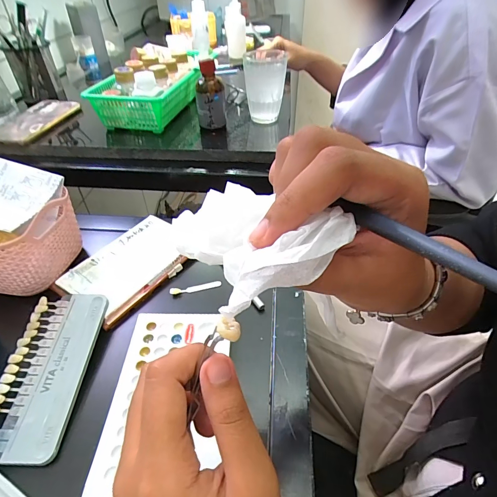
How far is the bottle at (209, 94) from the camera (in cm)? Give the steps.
Edges: (207, 59), (212, 130)
True size ≈ 10.8 cm
Apparent size = √((212 - 207)² + (130 - 59)²) = 71 px
Focal length ≈ 330 px
Depth = focal length · true size / apparent size = 330 · 10.8 / 71 = 50.2 cm
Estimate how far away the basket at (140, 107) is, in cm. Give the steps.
Edges: (80, 94), (196, 83)
True size ≈ 19.2 cm
Apparent size = √((196 - 80)² + (94 - 83)²) = 117 px
Depth = focal length · true size / apparent size = 330 · 19.2 / 117 = 54.2 cm
